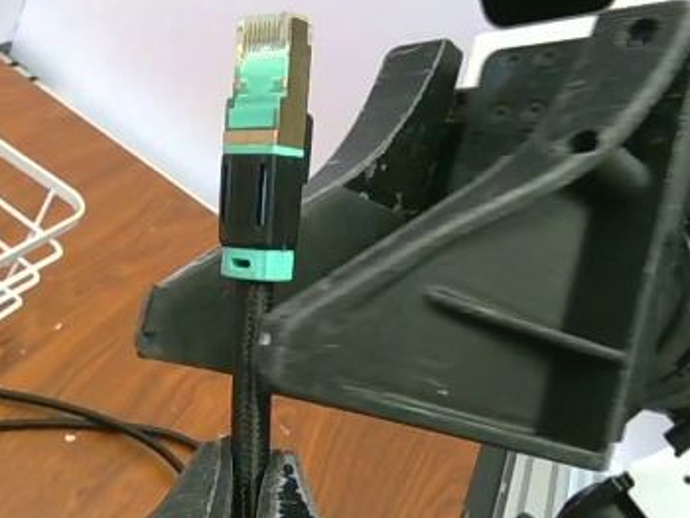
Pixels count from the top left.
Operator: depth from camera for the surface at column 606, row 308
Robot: 16.3 cm.
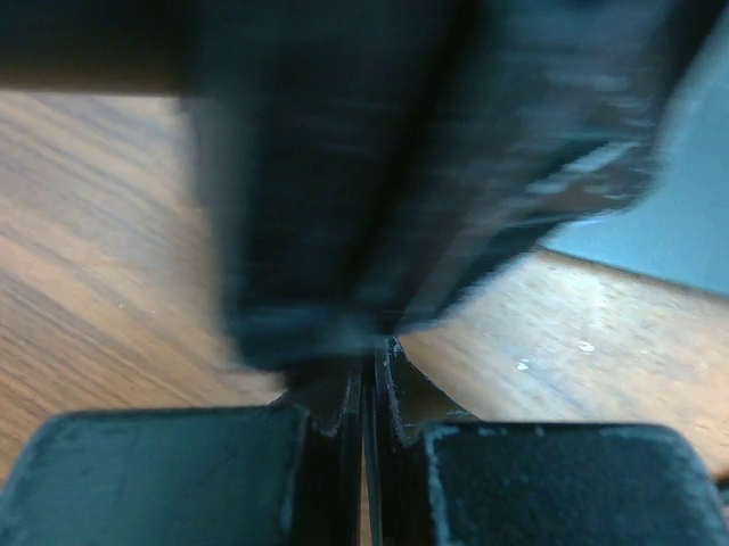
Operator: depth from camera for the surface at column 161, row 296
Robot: 16.2 cm.
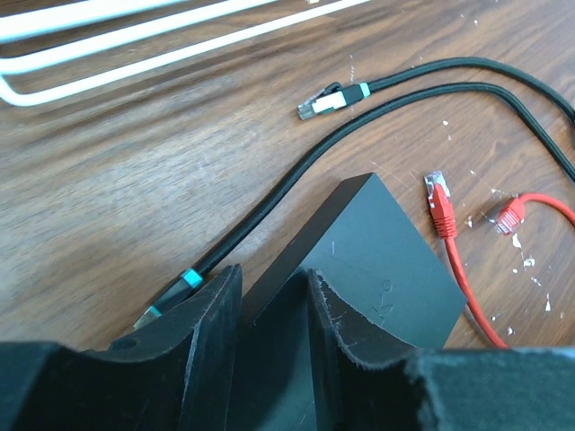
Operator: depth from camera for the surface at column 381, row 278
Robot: 16.9 cm.
